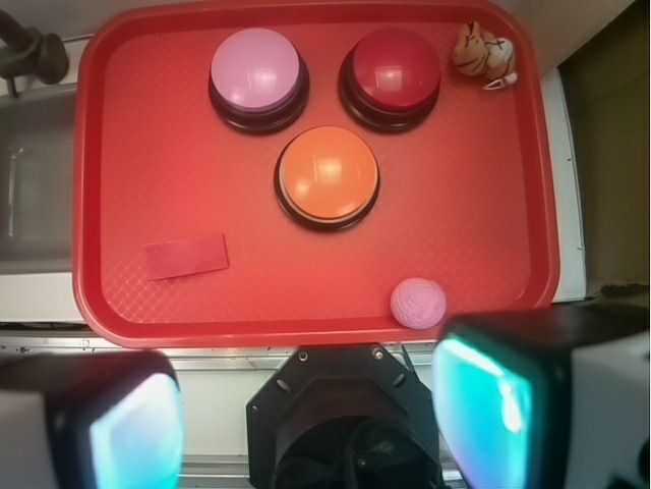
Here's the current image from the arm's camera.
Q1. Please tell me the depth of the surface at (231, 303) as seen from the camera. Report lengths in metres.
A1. Around 0.293 m

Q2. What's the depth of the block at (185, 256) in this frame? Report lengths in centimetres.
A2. Around 29.2 cm

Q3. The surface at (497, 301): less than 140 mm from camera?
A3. No

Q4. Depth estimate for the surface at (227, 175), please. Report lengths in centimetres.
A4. Around 29.8 cm

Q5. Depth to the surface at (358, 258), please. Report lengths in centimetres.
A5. Around 29.5 cm

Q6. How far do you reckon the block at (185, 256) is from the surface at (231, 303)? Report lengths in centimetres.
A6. Around 5.7 cm

